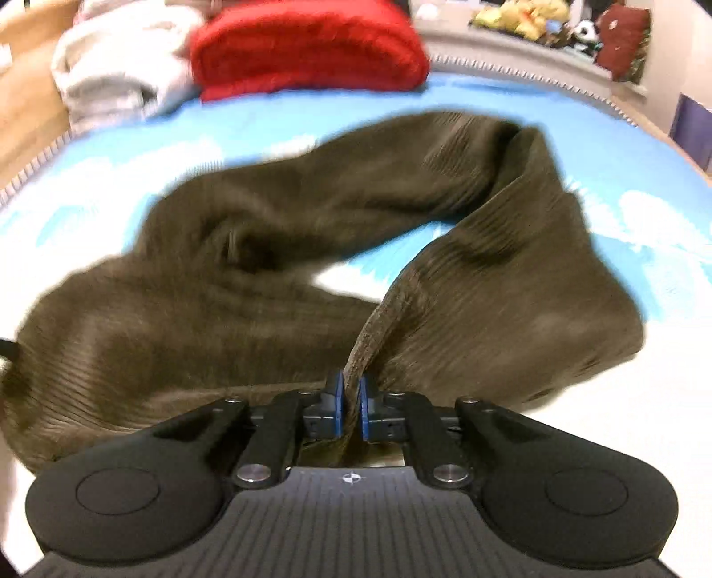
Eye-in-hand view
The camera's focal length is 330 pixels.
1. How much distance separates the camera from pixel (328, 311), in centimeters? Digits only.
25.7
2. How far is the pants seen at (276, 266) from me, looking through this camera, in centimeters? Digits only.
28.5
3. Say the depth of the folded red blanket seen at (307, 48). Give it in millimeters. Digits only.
580
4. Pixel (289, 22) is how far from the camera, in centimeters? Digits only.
51.6
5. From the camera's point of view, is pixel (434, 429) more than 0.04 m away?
yes
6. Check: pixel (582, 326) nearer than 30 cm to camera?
yes
